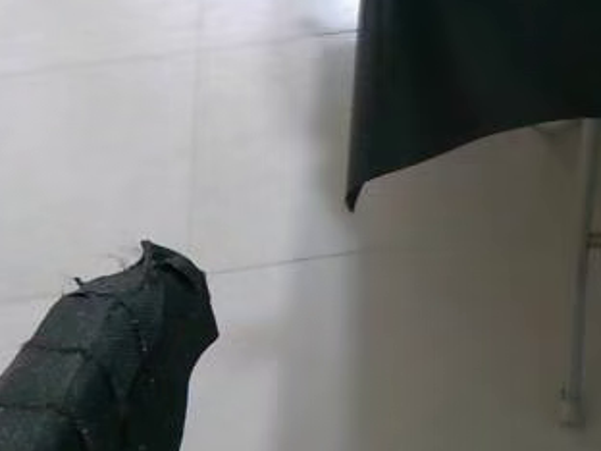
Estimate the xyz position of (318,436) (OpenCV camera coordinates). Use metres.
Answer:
(0.023, 0.245, 0.923)

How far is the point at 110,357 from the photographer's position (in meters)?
0.079

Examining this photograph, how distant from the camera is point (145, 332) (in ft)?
0.280

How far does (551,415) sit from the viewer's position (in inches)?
34.78

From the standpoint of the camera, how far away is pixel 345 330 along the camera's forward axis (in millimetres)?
1003

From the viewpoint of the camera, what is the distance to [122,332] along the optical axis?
8.2 centimetres

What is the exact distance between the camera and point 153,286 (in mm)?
90

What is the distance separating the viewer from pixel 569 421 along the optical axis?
34.09 inches

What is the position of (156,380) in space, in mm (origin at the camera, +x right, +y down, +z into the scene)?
(-15, 17, 87)

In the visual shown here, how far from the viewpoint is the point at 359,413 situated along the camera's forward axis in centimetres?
93.1

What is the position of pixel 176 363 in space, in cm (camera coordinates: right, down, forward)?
(-1.4, 1.6, 9.3)

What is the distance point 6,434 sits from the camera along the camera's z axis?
0.069m
